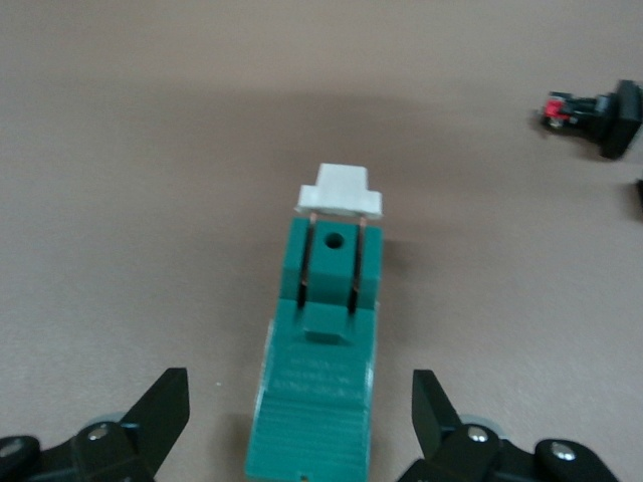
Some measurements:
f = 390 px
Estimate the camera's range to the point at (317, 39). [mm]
Looks like 353 mm.
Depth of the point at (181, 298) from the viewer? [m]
Close to 0.200 m.
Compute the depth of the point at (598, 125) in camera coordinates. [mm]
It's roughly 274 mm from the lens.
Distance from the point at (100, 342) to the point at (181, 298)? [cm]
Close to 4.1 cm.
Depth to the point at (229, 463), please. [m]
0.158 m from the camera.
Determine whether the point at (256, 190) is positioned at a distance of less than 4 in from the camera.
No
